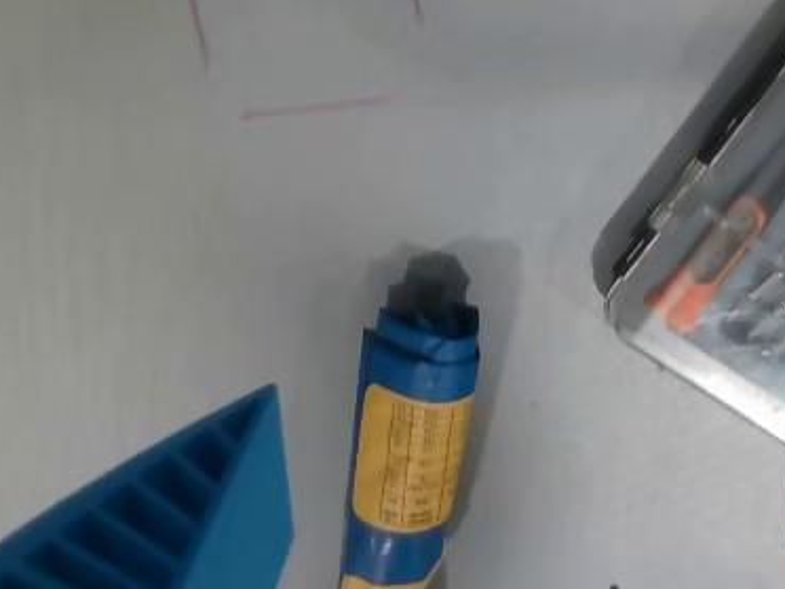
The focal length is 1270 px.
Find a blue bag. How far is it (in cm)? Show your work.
Position in the image: (401, 505)
Endpoints: (349, 474), (457, 491)
Apparent size = sqrt((457 - 349)^2 + (491 - 474)^2) = 109 px
Real size ≈ 3.6 cm
Distance from the camera = focal length * real size / apparent size = 1270 * 3.6 / 109 = 41.9 cm
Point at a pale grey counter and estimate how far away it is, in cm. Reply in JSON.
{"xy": [121, 197], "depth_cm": 40.0}
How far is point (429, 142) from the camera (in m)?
0.39
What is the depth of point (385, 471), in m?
0.41
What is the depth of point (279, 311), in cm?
41.7
